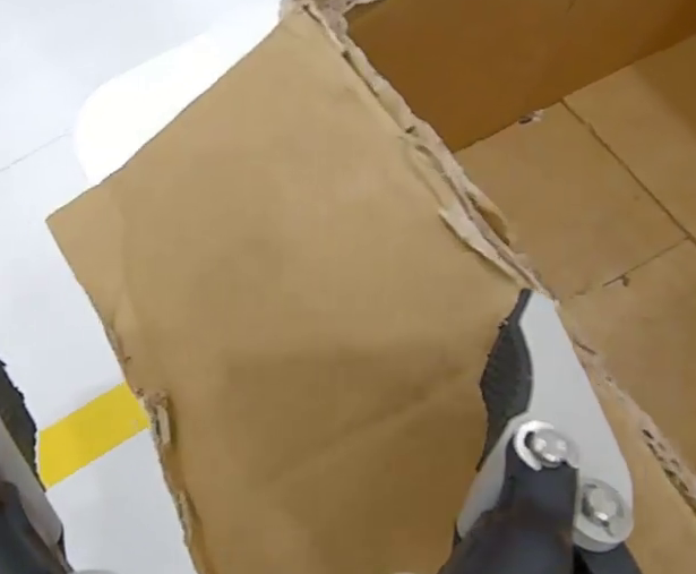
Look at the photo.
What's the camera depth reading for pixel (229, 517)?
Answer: Approximately 15.8 cm.
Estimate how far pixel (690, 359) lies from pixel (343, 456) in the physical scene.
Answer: Approximately 22.8 cm.
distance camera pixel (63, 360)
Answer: Approximately 96.1 cm.
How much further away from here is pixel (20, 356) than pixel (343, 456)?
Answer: Approximately 80.7 cm.
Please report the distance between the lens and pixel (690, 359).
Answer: Approximately 30.3 cm.
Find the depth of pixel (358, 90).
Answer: Approximately 16.9 cm.
